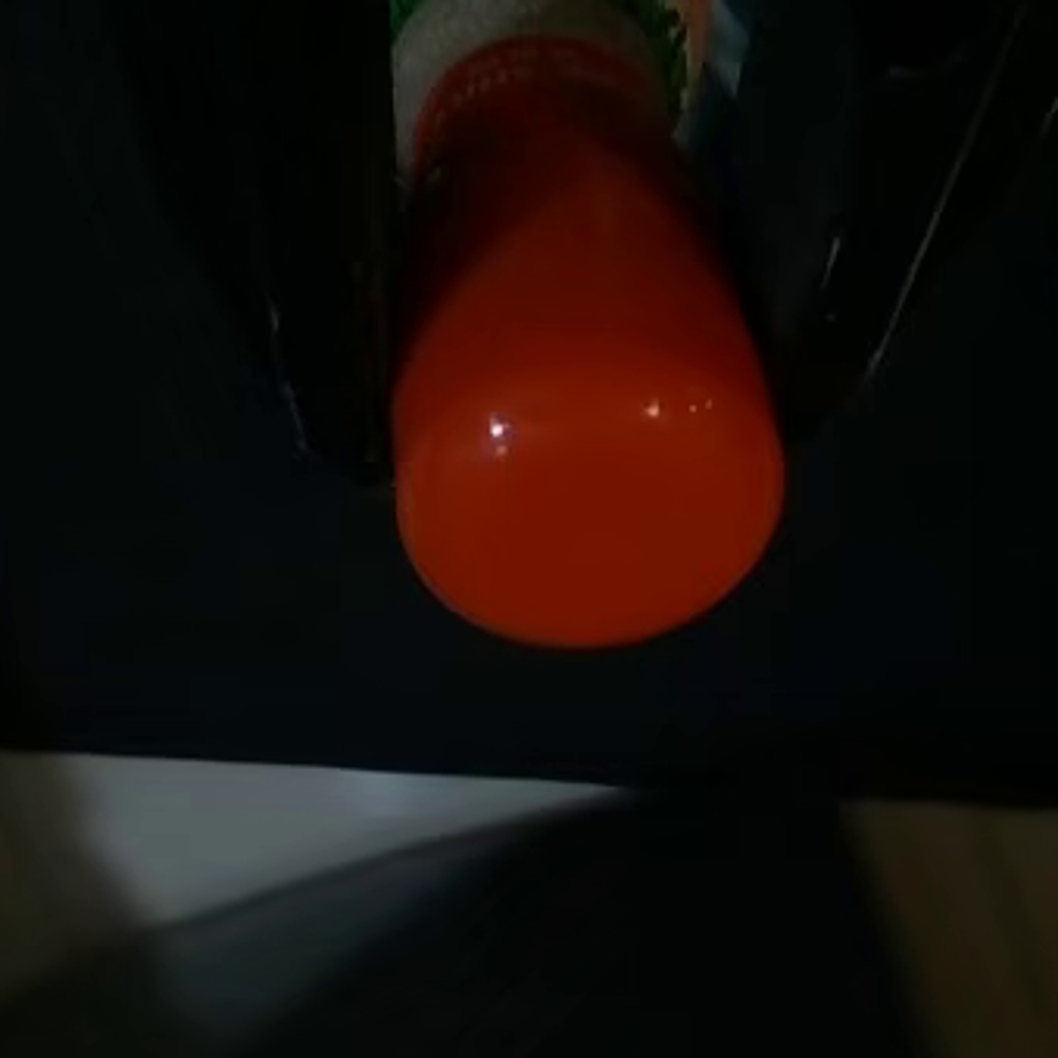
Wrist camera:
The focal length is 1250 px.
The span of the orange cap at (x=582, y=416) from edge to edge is 2 centimeters.
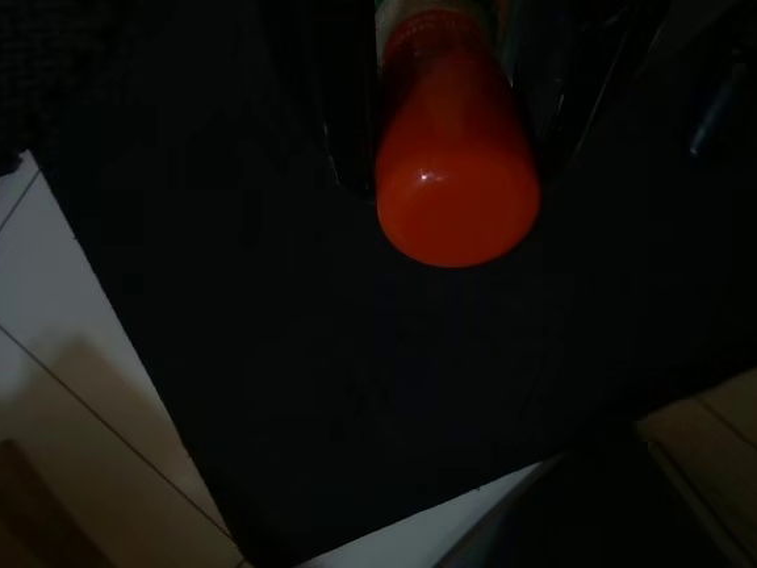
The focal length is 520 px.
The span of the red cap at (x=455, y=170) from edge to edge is 2 centimeters.
